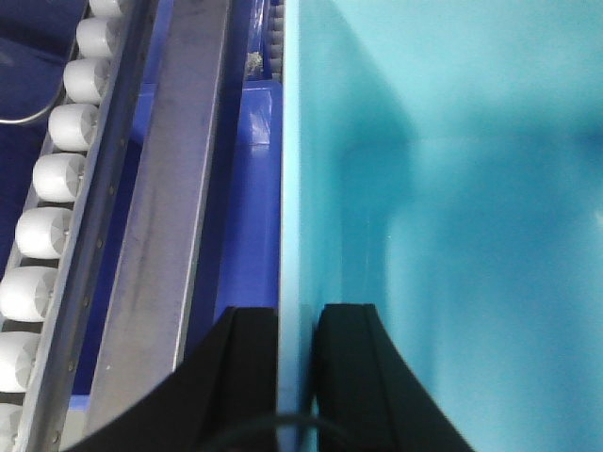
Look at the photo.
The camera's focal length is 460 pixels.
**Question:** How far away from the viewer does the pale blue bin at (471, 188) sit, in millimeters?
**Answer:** ~216 mm

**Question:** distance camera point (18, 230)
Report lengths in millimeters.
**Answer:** ~270 mm

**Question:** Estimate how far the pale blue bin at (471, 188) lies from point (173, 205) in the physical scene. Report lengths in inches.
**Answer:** ~5.6 in

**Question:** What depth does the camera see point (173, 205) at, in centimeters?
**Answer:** ~23.4 cm

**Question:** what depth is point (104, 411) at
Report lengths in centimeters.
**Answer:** ~19.9 cm

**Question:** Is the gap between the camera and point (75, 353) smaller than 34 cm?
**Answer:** yes

